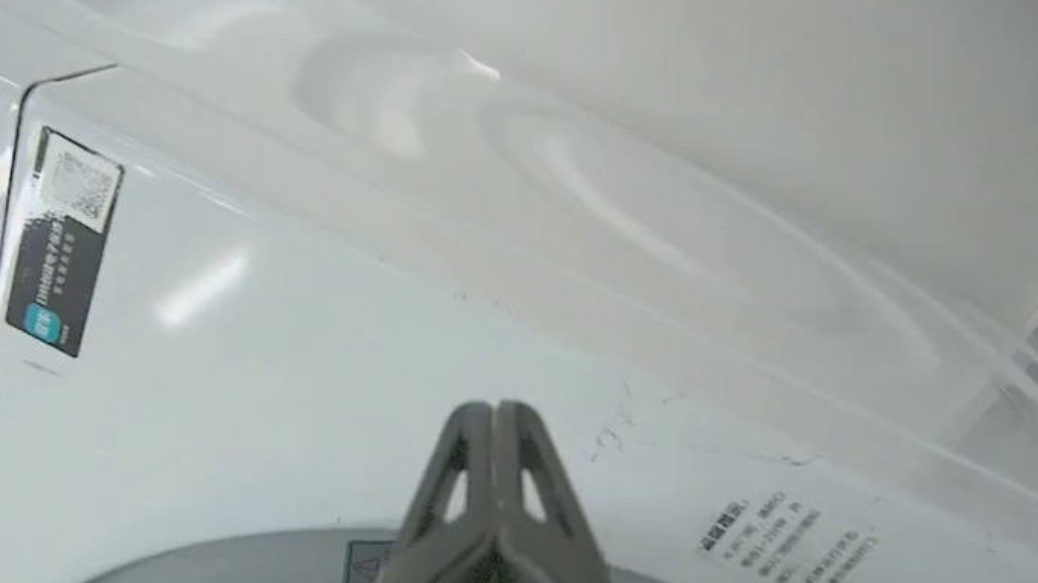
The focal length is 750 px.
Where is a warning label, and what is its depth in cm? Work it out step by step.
Location: (773, 536)
Endpoints: (719, 515), (856, 568)
Apparent size = √((856 - 719)² + (568 - 515)²) = 147 px
Actual size ≈ 4.7 cm
Distance = focal length × actual size / apparent size = 750 × 4.7 / 147 = 24.0 cm
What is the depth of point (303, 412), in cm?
22.7
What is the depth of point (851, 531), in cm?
22.6
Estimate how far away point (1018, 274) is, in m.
0.694
